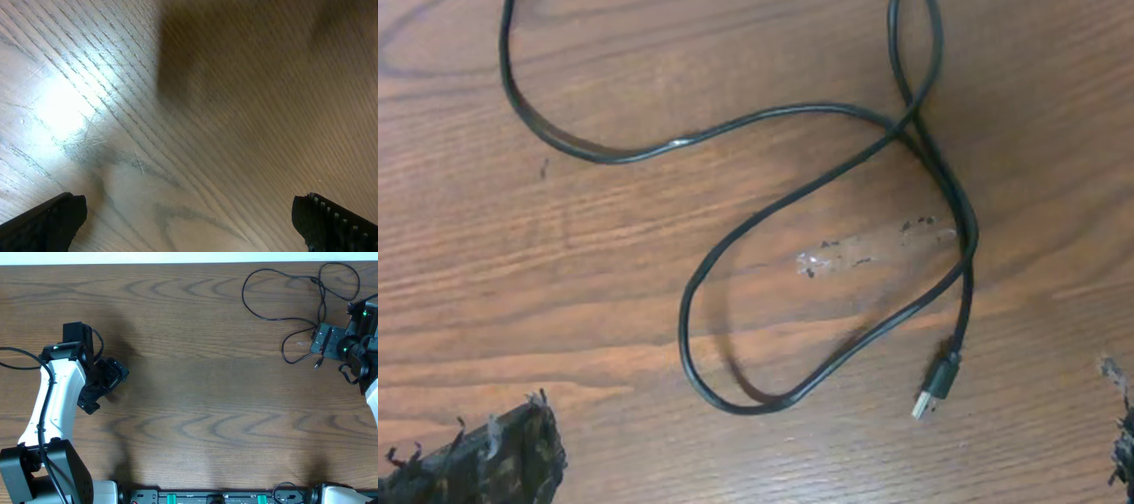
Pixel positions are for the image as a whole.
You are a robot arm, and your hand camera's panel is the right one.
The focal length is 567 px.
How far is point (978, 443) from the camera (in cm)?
26.1
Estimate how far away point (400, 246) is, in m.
0.333
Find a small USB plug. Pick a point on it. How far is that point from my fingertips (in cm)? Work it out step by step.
Where the fingertips would meet: pixel (822, 458), depth ≈ 9.5 cm
Small USB plug: pixel (935, 383), depth ≈ 26.4 cm
Forward = object depth - fingertip depth = 26.4 - 9.5 = 16.9 cm
Right of the fingertips ≈ 5.2 cm
Down from the fingertips ≈ 2.7 cm
Straight-line distance = √(forward² + right² + down²) = √(16.9² + 5.2² + 2.7²) = 17.9 cm
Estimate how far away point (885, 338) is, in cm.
27.8
